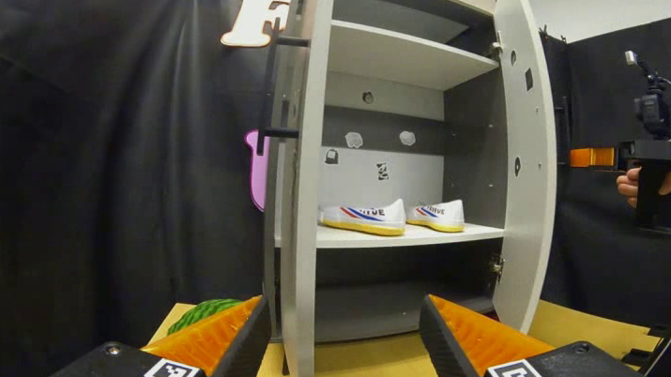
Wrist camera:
The point at (397, 233) or the tall pale grey shoe cabinet located at (404, 57), which one's closer? -> point at (397, 233)
What's the range from the camera to the point at (424, 146) in cm? Just the number. -> 82.7
Compare the depth of the point at (111, 248) and the point at (164, 277). Which is farther? -> point at (164, 277)
Along the viewing direction, how far away is the point at (186, 17) in cm? Just the number. -> 88.9
how far is it the tall pale grey shoe cabinet located at (404, 57) to the point at (164, 277)
(Unit: cm) Just the number. -> 104.4
